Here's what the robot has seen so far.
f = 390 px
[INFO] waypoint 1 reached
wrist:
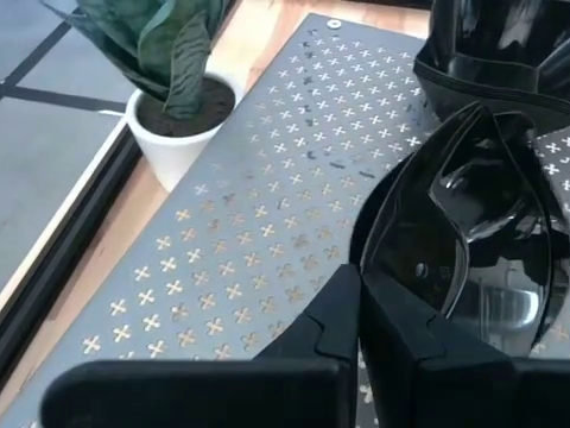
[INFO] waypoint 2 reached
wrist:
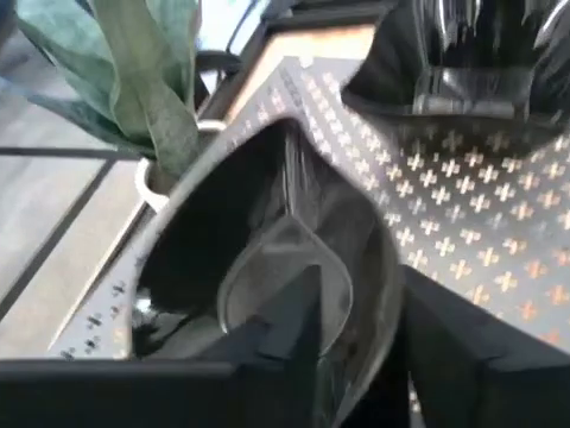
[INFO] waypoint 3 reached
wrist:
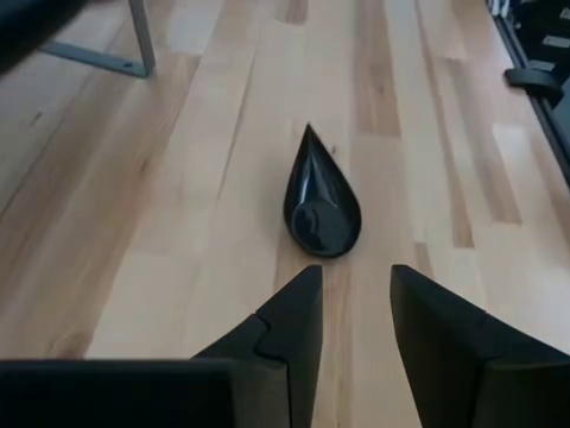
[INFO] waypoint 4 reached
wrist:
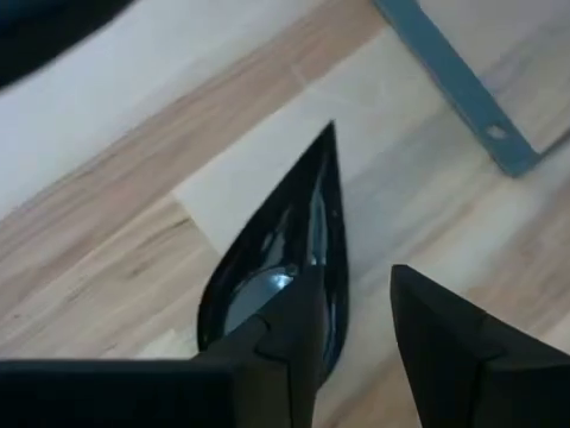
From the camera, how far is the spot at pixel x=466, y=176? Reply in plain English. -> In this image, the depth of the spot at pixel x=466, y=176 is roughly 14.3 centimeters.
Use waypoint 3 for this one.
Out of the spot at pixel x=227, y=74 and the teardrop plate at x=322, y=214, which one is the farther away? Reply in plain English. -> Ranking the spot at pixel x=227, y=74 and the teardrop plate at x=322, y=214 by depth, the farther comes out as the spot at pixel x=227, y=74.
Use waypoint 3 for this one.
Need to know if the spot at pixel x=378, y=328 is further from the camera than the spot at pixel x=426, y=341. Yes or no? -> Yes.
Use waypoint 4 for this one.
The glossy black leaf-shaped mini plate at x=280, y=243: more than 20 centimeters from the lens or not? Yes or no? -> No.
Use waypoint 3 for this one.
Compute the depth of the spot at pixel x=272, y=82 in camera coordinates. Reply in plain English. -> The spot at pixel x=272, y=82 lies at roughly 33.9 centimeters from the camera.
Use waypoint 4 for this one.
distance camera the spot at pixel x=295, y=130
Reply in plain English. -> Along the camera's viewing axis, the spot at pixel x=295, y=130 is 15.8 centimeters out.
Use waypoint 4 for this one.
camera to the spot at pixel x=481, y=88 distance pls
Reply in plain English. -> Judging by eye, the spot at pixel x=481, y=88 is 15.1 centimeters from the camera.
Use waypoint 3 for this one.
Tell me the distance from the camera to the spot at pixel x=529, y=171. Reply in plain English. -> The camera is separated from the spot at pixel x=529, y=171 by 30.2 centimeters.
